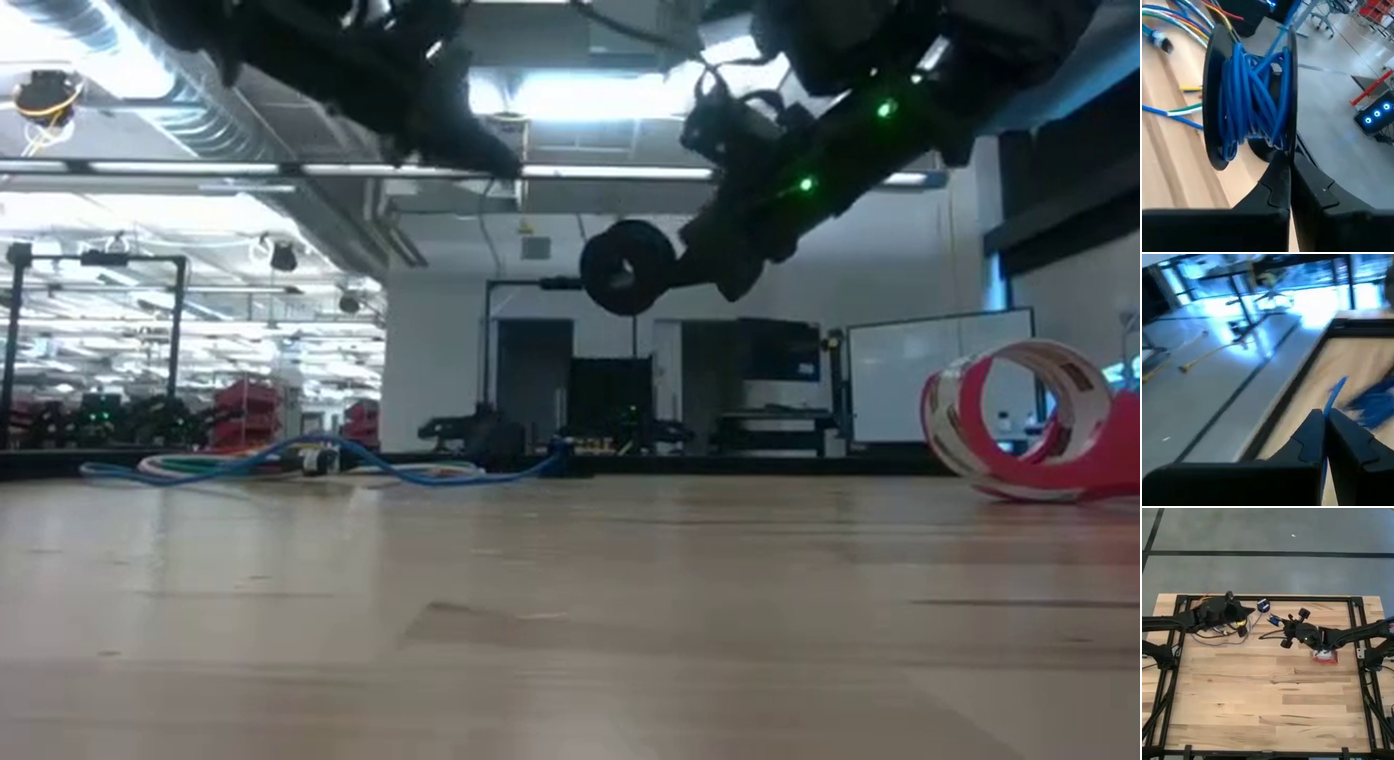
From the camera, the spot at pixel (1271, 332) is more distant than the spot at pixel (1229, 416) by 3.4 feet.
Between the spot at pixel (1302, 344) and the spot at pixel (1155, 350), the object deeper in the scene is the spot at pixel (1155, 350).
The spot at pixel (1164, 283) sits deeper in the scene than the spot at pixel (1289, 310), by 2.8 feet.
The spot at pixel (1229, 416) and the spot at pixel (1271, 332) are 4.6 feet apart.
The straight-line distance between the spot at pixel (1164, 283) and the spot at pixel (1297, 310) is 8.1 feet.
